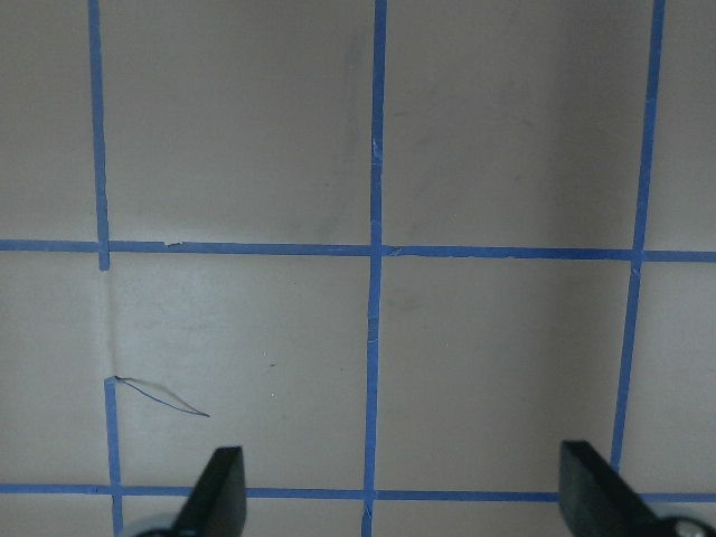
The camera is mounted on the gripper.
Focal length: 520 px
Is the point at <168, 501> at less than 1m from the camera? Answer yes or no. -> yes
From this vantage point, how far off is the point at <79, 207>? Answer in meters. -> 0.46m
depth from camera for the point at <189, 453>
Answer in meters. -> 0.50m
